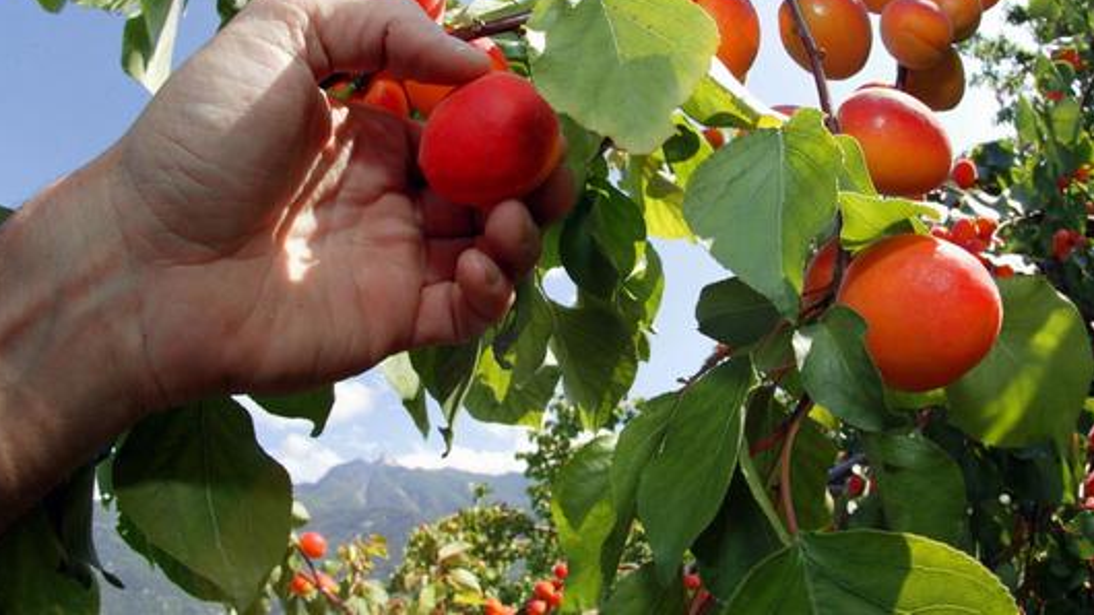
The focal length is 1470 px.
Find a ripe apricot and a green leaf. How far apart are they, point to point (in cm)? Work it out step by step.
Ripe apricot: pixel (923, 310), depth ≈ 43.5 cm
Green leaf: pixel (694, 463), depth ≈ 42.5 cm
Gap across the image ≈ 8.1 cm
Depth gap = 43.5 − 42.5 = 1.0 cm
Straight-line distance = √(gap across the image² + depth gap²) = √(8.1² + 1.0²) = 8.2 cm
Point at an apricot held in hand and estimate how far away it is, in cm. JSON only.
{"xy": [490, 141], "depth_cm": 45.7}
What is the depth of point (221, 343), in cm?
51.7
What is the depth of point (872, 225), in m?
0.442
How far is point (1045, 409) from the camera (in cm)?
48.5
